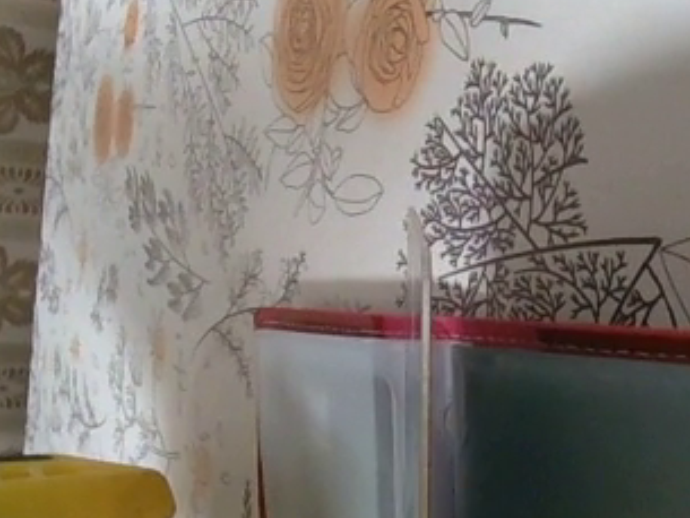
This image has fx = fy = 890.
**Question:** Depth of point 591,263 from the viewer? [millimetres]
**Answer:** Depth: 118 millimetres.

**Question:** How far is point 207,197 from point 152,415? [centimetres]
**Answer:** Best guess: 8.9 centimetres.

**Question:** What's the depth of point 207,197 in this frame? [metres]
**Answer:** Point 207,197 sits about 0.265 metres away.

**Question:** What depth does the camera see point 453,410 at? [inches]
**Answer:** Depth: 5.1 inches.

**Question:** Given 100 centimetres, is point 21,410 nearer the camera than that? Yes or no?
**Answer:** yes

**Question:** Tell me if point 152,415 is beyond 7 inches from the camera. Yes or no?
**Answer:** yes

